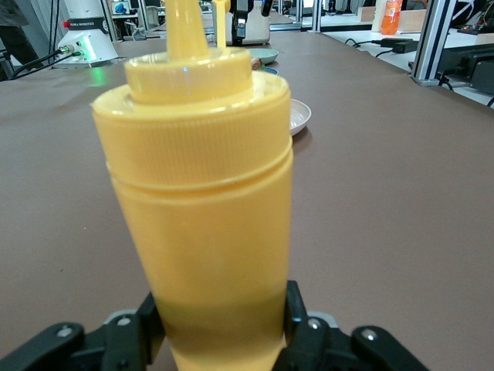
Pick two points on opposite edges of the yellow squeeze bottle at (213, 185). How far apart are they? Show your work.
Real size ≈ 4.7 cm
Edges: (113, 185), (290, 185)
Size in pixels = 290 − 113 = 177 px
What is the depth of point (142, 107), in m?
0.067
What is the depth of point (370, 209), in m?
0.299
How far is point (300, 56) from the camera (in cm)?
102.0
